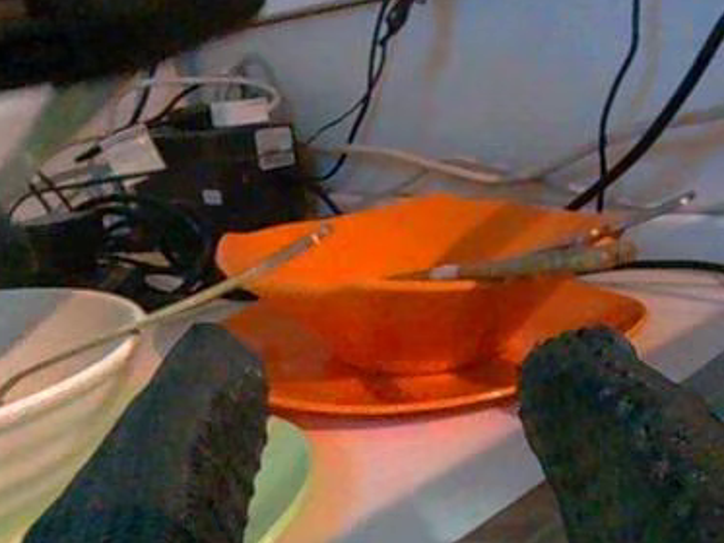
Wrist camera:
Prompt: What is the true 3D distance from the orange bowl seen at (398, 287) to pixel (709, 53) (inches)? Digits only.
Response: 7.9

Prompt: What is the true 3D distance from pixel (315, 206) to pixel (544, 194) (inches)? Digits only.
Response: 8.8

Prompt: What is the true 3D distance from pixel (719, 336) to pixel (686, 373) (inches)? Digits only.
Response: 1.8

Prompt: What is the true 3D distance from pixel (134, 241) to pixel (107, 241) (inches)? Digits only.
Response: 0.8

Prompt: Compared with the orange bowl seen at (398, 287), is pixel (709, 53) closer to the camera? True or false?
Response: false

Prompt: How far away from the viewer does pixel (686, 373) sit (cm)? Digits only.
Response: 34.1

